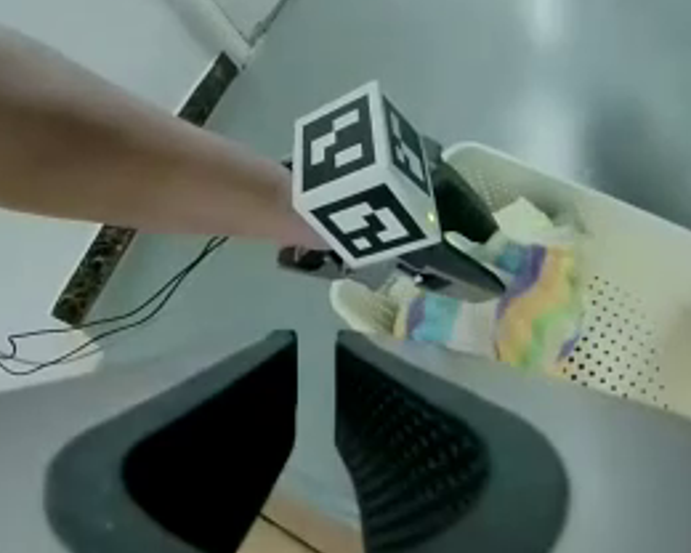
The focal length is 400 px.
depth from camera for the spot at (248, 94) 108.4 cm.
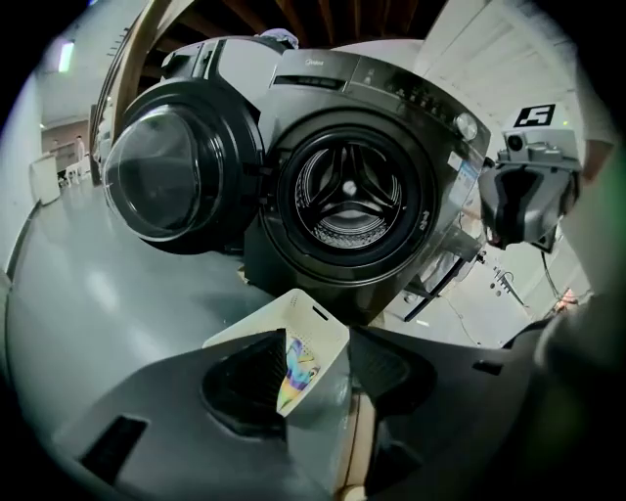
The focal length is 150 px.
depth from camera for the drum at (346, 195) 38.9 cm.
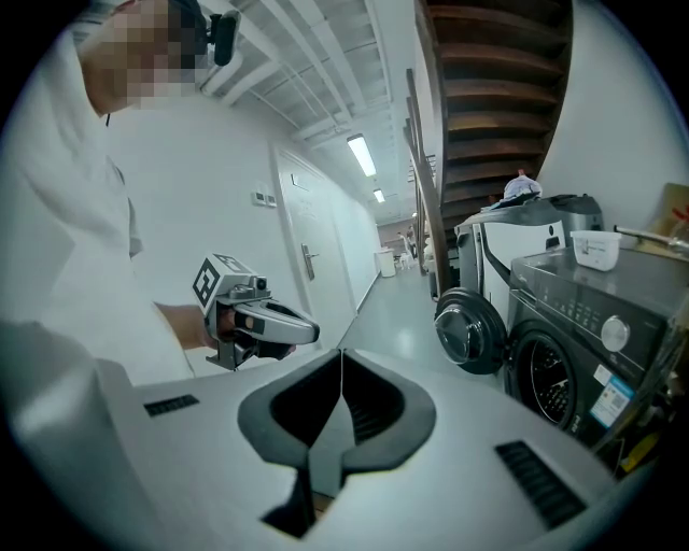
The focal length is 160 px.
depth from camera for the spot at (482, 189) 141.4 cm.
